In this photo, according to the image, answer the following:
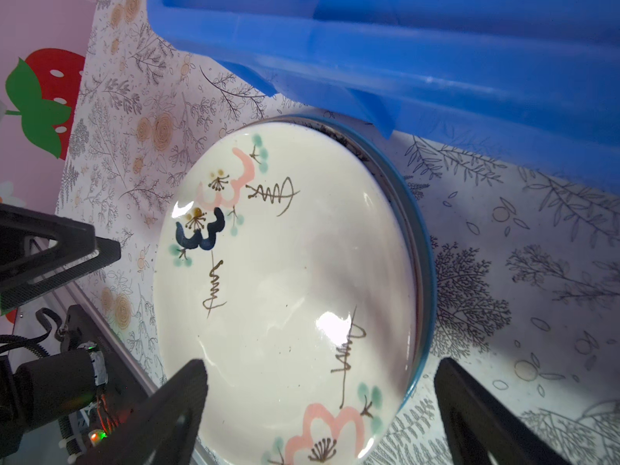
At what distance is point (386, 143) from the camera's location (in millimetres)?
164

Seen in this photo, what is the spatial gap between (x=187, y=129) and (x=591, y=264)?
316mm

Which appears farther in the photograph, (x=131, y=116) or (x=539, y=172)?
(x=131, y=116)

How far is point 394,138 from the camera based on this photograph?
0.161m

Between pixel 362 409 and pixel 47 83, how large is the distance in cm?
61.3

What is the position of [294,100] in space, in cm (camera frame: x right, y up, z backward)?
(-1.2, 9.6, -20.2)

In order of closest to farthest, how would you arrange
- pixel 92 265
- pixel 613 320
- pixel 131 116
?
pixel 613 320 < pixel 92 265 < pixel 131 116

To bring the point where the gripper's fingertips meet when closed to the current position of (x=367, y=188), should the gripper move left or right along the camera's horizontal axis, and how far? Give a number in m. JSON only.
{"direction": "right", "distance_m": 0.026}

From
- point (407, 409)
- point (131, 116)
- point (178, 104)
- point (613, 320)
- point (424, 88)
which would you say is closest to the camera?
point (424, 88)

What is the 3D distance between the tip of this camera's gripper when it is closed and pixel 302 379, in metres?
0.073

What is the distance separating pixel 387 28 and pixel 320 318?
134mm

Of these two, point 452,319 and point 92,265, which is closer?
point 452,319

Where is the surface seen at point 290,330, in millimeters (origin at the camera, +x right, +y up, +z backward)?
(-12, -58, -168)

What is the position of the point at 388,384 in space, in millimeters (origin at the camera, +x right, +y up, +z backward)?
(37, -67, -123)

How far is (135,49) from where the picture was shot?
12.94 inches

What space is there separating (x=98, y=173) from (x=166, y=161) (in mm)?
155

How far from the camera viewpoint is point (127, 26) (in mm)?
339

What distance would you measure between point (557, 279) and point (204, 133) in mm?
281

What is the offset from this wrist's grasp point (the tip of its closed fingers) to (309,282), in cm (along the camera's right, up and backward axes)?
(-0.4, 2.0, -6.7)

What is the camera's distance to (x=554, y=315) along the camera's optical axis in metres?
0.118

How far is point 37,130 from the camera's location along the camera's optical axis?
0.438 metres

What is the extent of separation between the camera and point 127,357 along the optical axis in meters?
0.312

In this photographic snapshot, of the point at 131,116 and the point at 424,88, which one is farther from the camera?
the point at 131,116

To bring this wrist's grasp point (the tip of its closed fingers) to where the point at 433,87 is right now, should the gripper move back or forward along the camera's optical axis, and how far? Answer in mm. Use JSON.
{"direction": "back", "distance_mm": 34}

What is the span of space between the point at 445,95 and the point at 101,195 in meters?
0.431

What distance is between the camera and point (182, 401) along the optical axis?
0.082 metres

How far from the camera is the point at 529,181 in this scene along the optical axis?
4.90 inches
